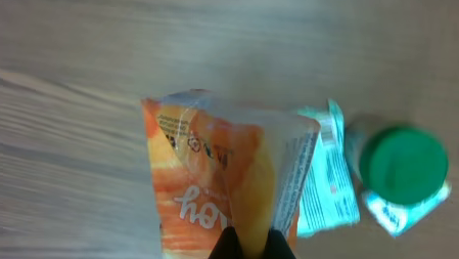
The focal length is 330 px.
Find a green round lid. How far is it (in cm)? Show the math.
Pixel: (404, 160)
Opposite edges: (366, 145), (442, 183)
Span in pixels = sqrt((442 - 366)^2 + (183 - 145)^2) = 85 px
Real span ≈ 6.8 cm
Depth = focal length * real span / span in pixels = 330 * 6.8 / 85 = 26.4 cm
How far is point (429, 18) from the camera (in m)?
0.322
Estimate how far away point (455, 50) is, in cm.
32.9
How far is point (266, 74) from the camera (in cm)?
32.2
